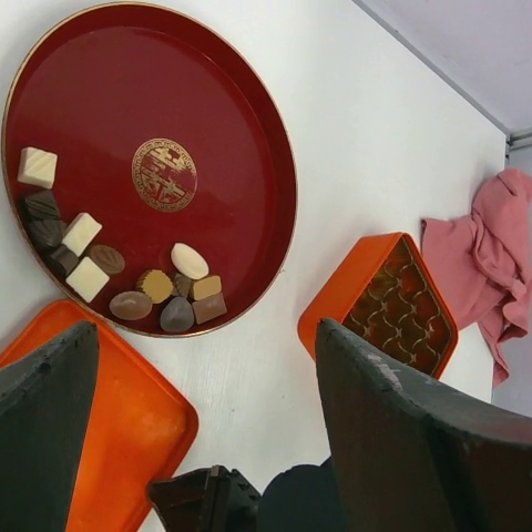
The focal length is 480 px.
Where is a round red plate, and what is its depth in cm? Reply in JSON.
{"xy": [222, 100], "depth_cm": 50.0}
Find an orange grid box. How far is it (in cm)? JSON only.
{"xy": [388, 310], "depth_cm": 57.9}
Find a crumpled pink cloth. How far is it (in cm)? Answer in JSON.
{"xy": [493, 256], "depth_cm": 74.7}
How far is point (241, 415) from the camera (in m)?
0.493
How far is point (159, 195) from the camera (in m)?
0.448
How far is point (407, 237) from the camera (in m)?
0.585
